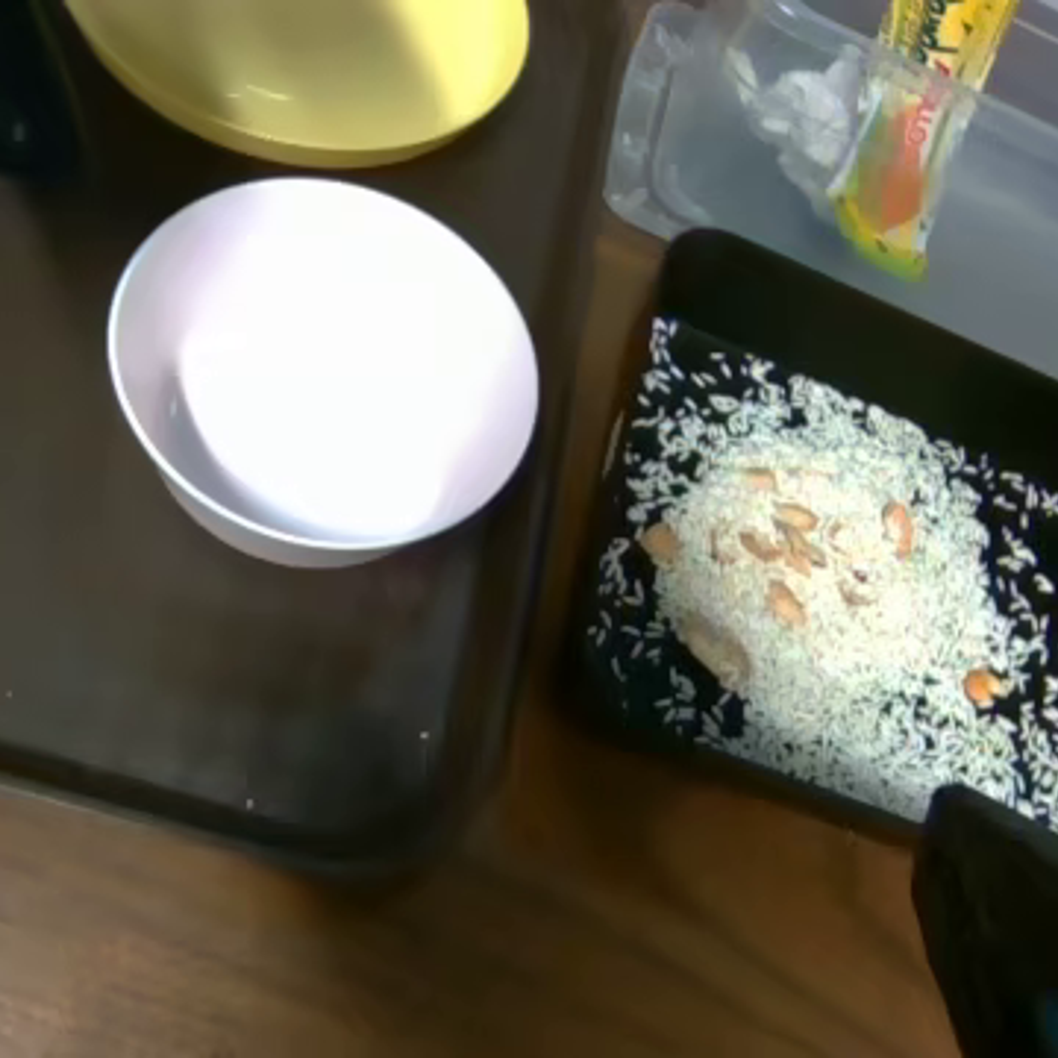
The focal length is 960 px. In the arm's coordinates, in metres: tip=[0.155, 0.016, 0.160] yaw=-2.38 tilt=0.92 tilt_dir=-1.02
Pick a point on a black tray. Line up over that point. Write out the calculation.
Black tray: pixel (739, 292)
Spot straight below the gripper: (253, 947)
Error right in the image ≈ 0.159 m
Error up in the image ≈ 0.227 m
Image right, in the arm's axes = (cos(yaw), sin(yaw)) = (cos(-2.38), sin(-2.38)) = (-0.724, -0.690)
Image up, in the arm's axes = (-sin(yaw), cos(yaw)) = (0.690, -0.724)
Move = error right * image right + error up * image up = 0.159 * (-0.724, -0.690) + 0.227 * (0.690, -0.724) = (0.042, -0.274) m
Target = tip + move = (0.155, 0.016) + (0.042, -0.274) = (0.197, -0.258) m
Distance to move = sqrt(0.042^2 + (-0.274)^2) = 0.277 m
Lined up already (within 0.02 m)? 0.277 >= 0.02, so no
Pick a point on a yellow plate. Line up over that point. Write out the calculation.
Yellow plate: pixel (321, 83)
Spot straight below the gripper: (253, 947)
Error right in the image ≈ -0.002 m
Error up in the image ≈ 0.303 m
Image right, in the arm's axes = (cos(yaw), sin(yaw)) = (cos(-2.38), sin(-2.38)) = (-0.724, -0.690)
Image up, in the arm's axes = (-sin(yaw), cos(yaw)) = (0.690, -0.724)
Move = error right * image right + error up * image up = -0.002 * (-0.724, -0.690) + 0.303 * (0.690, -0.724) = (0.211, -0.218) m
Target = tip + move = (0.155, 0.016) + (0.211, -0.218) = (0.366, -0.202) m
Distance to move = sqrt(0.211^2 + (-0.218)^2) = 0.303 m
Lined up already (within 0.02 m)? 0.303 >= 0.02, so no
